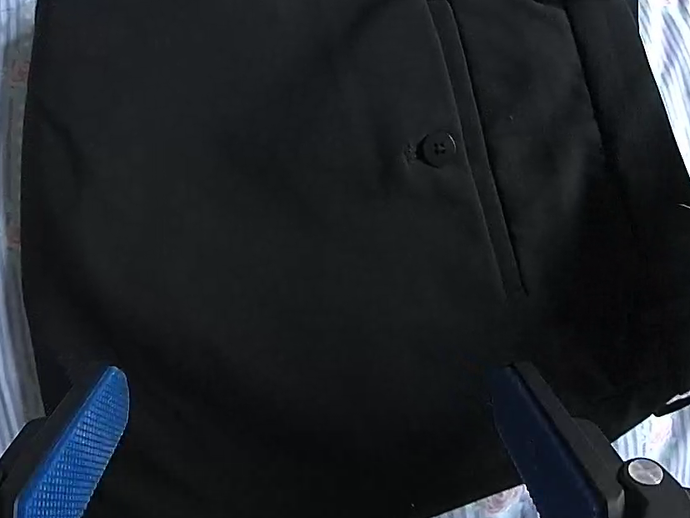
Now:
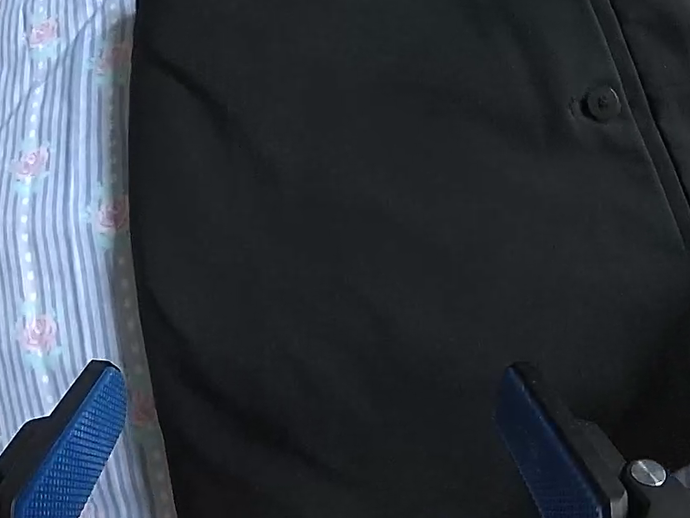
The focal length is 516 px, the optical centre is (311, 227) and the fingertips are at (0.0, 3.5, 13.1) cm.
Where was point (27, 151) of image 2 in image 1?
out of view
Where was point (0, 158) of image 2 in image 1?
out of view
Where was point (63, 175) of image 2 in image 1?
out of view
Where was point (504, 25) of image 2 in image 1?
[353, 68]
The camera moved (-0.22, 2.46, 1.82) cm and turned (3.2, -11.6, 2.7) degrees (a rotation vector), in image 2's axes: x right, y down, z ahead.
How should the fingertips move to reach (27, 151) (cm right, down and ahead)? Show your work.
Same point in image 1: out of view, so can't triangulate
Depth ≈ 22.9 cm
Right of the camera ≈ -14.3 cm
Down from the camera ≈ -3.8 cm
From the fingertips = (right, down, depth) - fingertips = (-14.3, -3.8, 22.9) - (0.0, 3.5, 13.1) = (-14.3, -7.3, 9.8) cm
If I closed now, would that point be between the fingertips? no
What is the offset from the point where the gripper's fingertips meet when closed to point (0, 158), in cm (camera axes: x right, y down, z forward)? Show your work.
Same point in image 1: out of view, so can't triangulate
Depth ≈ 23.1 cm
Right of the camera ≈ -16.2 cm
Down from the camera ≈ -3.6 cm
From the fingertips = (right, down, depth) - fingertips = (-16.2, -3.6, 23.1) - (0.0, 3.5, 13.1) = (-16.2, -7.1, 10.0) cm
If I closed now, would that point be between the fingertips? no
